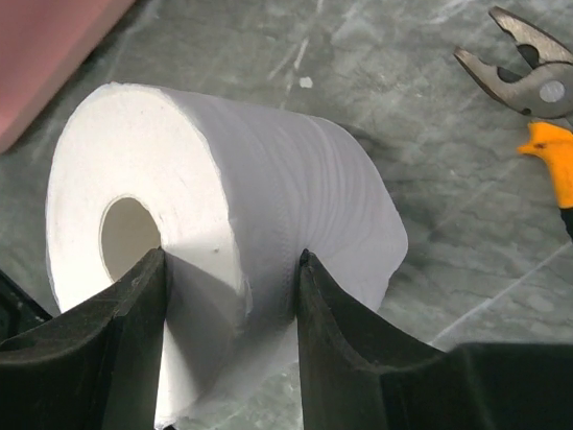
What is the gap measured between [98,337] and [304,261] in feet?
0.230

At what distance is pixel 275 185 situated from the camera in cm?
13.4

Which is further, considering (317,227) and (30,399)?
(317,227)

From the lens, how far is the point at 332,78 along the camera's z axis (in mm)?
235

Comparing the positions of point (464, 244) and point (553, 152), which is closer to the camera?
point (553, 152)

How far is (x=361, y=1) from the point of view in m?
0.222

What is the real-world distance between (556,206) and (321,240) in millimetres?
113

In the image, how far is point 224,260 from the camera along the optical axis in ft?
0.400

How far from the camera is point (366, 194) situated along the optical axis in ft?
0.613

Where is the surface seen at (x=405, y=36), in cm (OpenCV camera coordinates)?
(5.6, -8.5, 21.6)

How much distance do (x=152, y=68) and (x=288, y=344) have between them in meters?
0.213

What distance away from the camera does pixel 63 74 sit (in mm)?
295

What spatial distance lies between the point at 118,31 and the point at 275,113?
0.191m

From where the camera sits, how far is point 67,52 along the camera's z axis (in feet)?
0.919

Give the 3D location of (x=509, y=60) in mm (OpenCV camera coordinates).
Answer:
(95, -66, 198)

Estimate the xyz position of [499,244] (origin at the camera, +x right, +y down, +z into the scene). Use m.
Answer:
(0.095, 0.013, 0.212)

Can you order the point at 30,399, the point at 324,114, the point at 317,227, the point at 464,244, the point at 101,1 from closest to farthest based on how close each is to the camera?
the point at 30,399 < the point at 317,227 < the point at 464,244 < the point at 324,114 < the point at 101,1

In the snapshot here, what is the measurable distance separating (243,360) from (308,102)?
6.00 inches

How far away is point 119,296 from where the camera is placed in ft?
0.326

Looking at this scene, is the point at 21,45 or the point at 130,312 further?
the point at 21,45

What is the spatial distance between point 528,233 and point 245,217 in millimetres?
144

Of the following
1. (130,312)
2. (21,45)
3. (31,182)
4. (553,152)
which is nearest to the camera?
(130,312)

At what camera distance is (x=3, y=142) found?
13.11 inches
